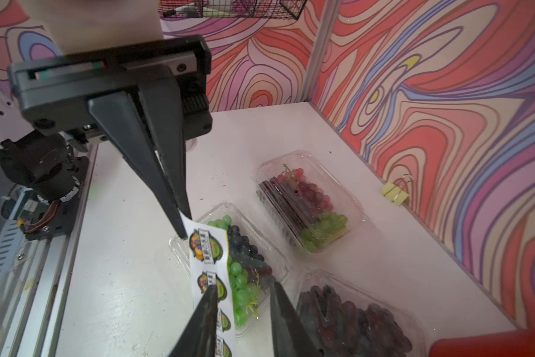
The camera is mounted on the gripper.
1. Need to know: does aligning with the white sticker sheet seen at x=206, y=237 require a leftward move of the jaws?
yes
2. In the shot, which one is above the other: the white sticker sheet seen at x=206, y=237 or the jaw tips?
the white sticker sheet seen at x=206, y=237
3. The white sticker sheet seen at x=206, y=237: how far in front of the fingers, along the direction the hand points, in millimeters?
20 millimeters
